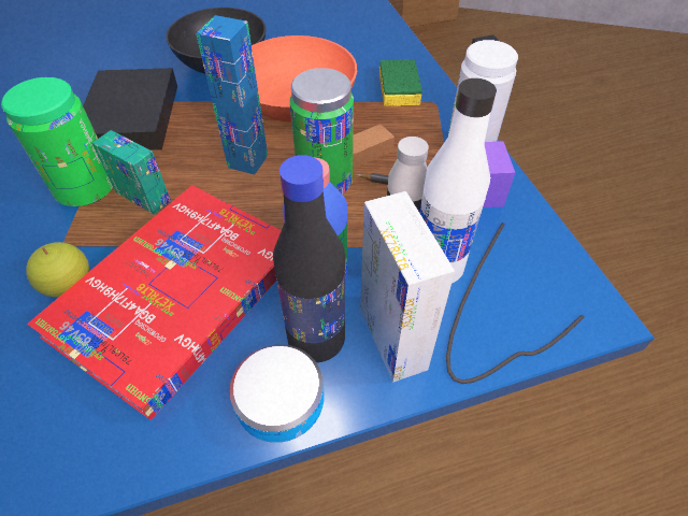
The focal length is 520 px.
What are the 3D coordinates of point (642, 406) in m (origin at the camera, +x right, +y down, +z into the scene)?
(0.800, 0.399, 1.400)

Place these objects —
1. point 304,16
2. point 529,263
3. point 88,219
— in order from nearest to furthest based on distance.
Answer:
1. point 529,263
2. point 88,219
3. point 304,16

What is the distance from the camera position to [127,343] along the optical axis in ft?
1.664

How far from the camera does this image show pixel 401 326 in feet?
1.406

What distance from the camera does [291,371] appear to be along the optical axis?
481 mm

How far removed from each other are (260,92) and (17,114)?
34.1 centimetres

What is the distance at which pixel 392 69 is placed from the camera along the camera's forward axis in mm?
803

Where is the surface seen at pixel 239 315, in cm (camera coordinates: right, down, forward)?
(-11.0, 6.0, 54.7)

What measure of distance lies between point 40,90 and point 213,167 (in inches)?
8.41

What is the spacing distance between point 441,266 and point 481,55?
1.065 ft

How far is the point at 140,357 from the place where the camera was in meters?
0.498

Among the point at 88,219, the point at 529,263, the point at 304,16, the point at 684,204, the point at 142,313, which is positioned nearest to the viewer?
the point at 142,313

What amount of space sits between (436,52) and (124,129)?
2.102 m

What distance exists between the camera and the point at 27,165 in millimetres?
710

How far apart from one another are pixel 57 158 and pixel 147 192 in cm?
10.2

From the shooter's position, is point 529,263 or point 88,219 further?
point 88,219

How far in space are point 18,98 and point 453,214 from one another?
48.1 cm

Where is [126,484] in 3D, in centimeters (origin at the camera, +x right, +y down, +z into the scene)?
(-18.9, 19.7, 45.3)

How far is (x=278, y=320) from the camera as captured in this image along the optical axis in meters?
0.555

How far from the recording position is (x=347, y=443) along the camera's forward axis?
1.613 ft

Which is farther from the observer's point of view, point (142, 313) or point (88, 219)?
point (88, 219)

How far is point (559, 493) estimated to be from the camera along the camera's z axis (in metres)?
1.265

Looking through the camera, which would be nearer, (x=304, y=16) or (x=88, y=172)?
(x=88, y=172)
